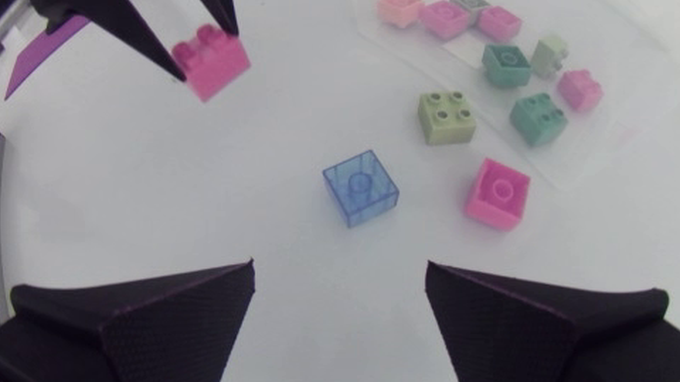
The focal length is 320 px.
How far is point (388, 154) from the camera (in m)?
0.209
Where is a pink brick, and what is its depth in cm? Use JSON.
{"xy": [210, 57], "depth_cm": 13.3}
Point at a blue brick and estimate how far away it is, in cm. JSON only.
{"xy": [364, 190], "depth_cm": 17.3}
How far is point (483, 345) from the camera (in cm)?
6.9
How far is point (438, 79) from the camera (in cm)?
23.9
